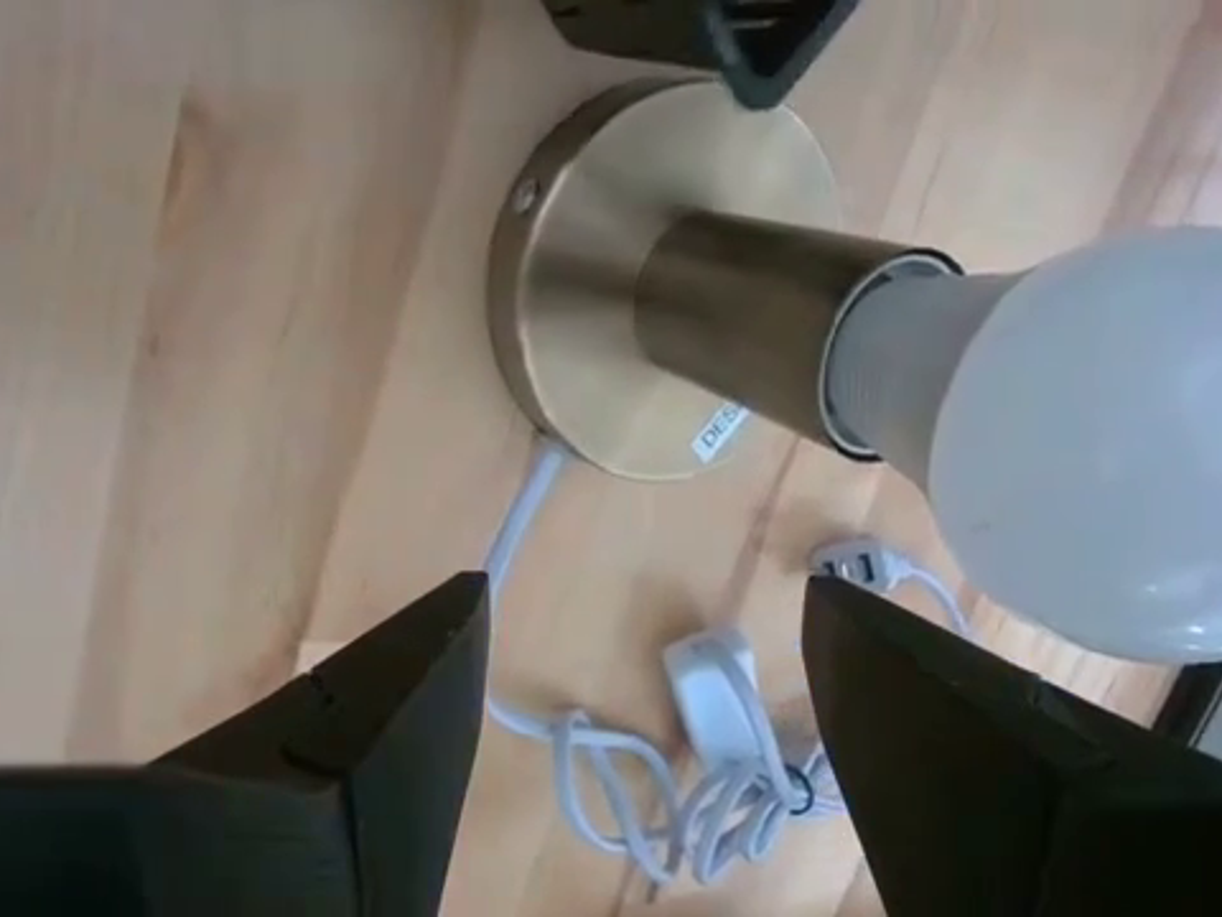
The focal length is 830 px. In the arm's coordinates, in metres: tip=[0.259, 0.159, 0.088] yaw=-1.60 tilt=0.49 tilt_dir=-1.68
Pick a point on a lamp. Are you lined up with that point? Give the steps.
Lamp: pixel (897, 360)
Where the gripper would land: (427, 389)
Gap right in the image ≈ 0.044 m
Gap up in the image ≈ 0.025 m
Image right, in the arm's axes = (cos(yaw), sin(yaw)) = (cos(-1.60), sin(-1.60)) = (-0.029, -1.000)
Image up, in the arm's axes = (-sin(yaw), cos(yaw)) = (1.000, -0.029)
Move = gap right × image right + gap up × image up = 0.044 × (-0.029, -1.000) + 0.025 × (1.000, -0.029) = (0.024, -0.045) m
Target = tip + move = (0.259, 0.159) + (0.024, -0.045) = (0.283, 0.114) m
Length of the move = √(0.024² + (-0.045)²) = 0.051 m
Lined up (within 0.02 m)? 0.051 ≥ 0.02, so no
